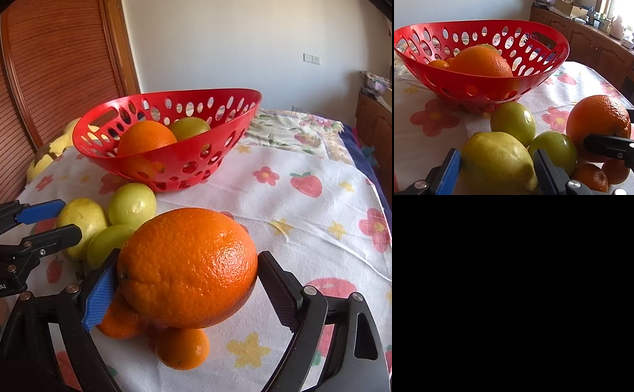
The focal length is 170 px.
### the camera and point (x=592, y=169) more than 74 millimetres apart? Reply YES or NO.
YES.

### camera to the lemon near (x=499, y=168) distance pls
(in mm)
106 millimetres.

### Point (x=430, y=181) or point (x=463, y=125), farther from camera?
Point (x=463, y=125).

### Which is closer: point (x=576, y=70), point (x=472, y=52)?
Point (x=472, y=52).

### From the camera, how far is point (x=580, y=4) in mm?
1754 millimetres.

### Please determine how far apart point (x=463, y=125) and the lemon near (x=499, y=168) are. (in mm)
110 millimetres.

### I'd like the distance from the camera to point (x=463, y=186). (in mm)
137 millimetres.

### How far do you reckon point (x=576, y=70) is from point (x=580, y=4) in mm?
1888 millimetres.

